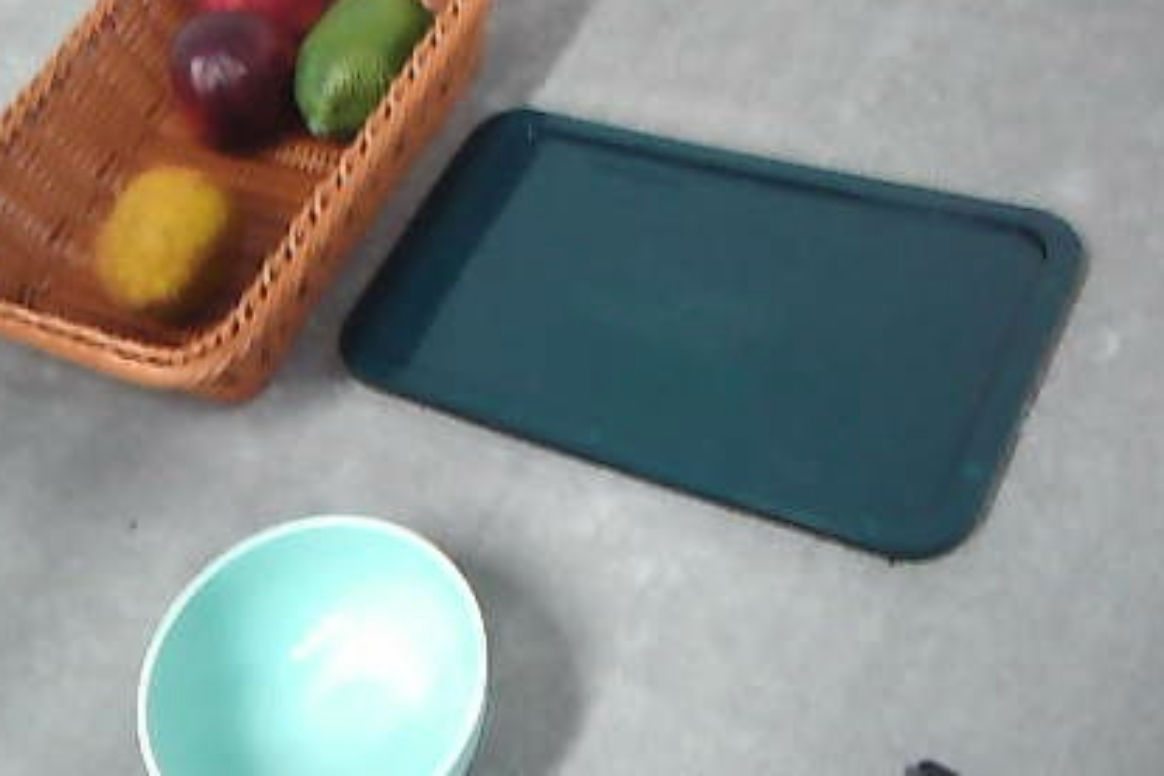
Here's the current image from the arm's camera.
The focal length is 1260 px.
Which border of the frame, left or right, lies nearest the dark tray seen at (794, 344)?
Right.
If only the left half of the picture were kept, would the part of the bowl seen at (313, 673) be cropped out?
No.
